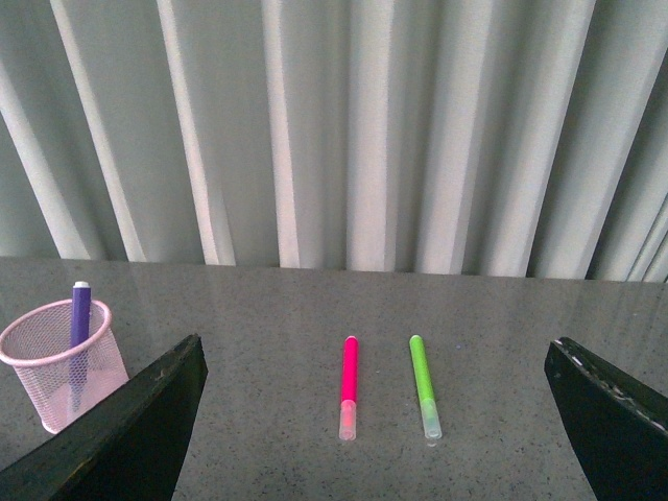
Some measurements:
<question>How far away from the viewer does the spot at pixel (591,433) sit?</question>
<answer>~83 millimeters</answer>
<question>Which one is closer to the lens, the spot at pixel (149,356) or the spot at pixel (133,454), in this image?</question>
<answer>the spot at pixel (133,454)</answer>
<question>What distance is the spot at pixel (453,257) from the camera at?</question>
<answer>~636 millimeters</answer>
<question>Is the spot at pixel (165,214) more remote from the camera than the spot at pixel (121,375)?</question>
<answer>yep</answer>
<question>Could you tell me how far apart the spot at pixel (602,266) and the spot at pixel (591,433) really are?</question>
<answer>~662 millimeters</answer>
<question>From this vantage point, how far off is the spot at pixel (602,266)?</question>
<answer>~637 millimeters</answer>
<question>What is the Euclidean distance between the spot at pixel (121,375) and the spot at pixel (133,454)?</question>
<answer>~389 millimeters</answer>
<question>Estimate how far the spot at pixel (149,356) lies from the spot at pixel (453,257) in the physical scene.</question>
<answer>~442 millimeters</answer>
